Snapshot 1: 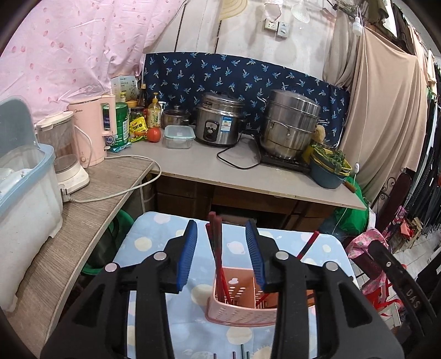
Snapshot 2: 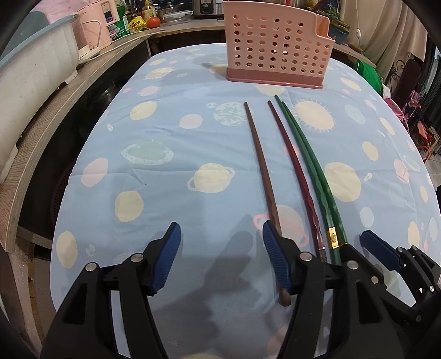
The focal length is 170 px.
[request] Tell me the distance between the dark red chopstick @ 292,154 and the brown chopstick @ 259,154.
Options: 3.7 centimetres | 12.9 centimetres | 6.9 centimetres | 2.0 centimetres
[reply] 3.7 centimetres
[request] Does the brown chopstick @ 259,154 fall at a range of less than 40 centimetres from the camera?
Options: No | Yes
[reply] Yes
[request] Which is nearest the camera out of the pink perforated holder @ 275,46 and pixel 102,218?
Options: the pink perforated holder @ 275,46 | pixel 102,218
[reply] pixel 102,218
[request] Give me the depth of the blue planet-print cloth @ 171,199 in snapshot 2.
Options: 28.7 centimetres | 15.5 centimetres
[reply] 15.5 centimetres
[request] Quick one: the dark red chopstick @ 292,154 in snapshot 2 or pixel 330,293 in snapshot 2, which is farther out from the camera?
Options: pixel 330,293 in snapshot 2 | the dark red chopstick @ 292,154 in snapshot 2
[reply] the dark red chopstick @ 292,154 in snapshot 2
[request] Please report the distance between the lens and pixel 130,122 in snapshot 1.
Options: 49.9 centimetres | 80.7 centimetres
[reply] 80.7 centimetres
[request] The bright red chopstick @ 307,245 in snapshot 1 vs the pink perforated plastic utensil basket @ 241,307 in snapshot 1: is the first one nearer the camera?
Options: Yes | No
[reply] No
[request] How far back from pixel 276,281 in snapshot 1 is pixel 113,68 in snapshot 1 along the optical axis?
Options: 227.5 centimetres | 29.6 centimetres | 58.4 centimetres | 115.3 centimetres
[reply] 58.4 centimetres
